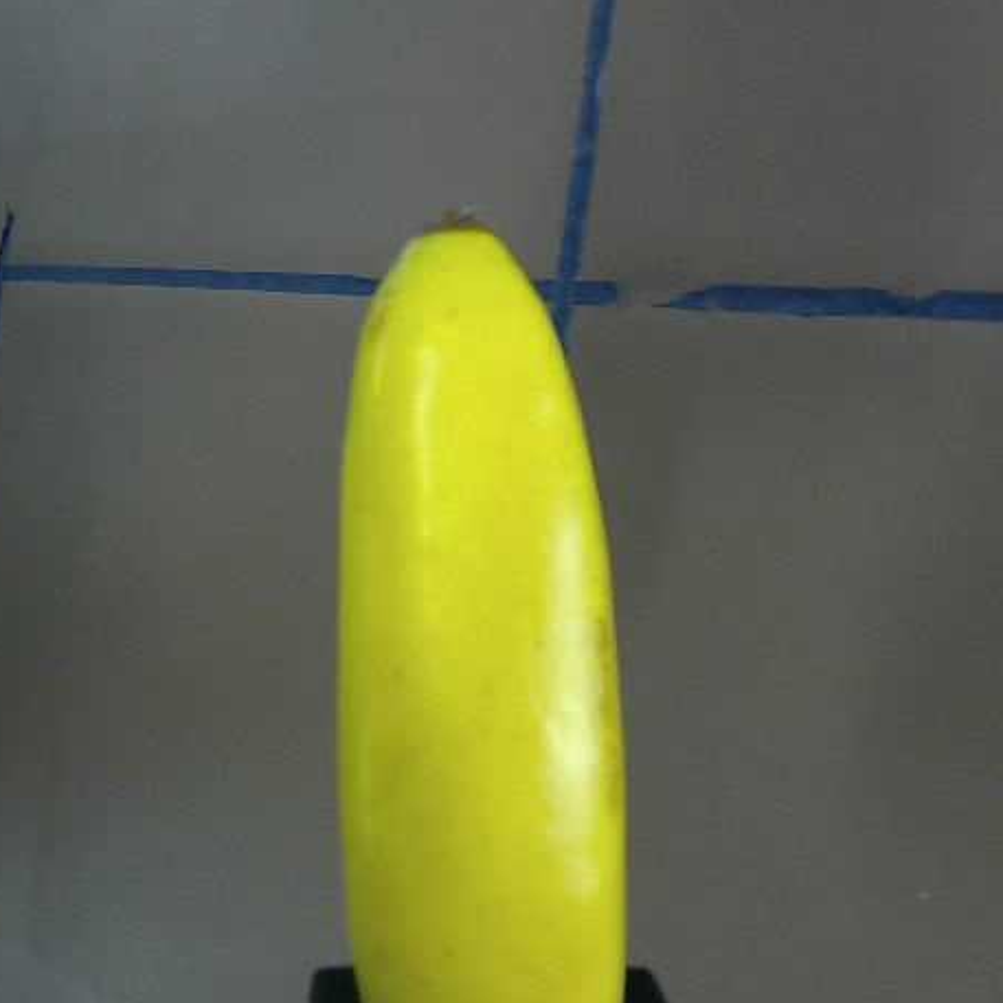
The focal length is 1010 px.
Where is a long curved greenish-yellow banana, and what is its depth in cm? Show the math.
Location: (479, 652)
Endpoints: (341, 614), (611, 614)
Span in pixels = 611 − 341 = 270 px
True span ≈ 3.5 cm
Distance = focal length × true span / span in pixels = 1010 × 3.5 / 270 = 13.1 cm
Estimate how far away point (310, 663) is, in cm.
49.1
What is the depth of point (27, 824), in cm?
60.4
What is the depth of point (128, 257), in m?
0.587
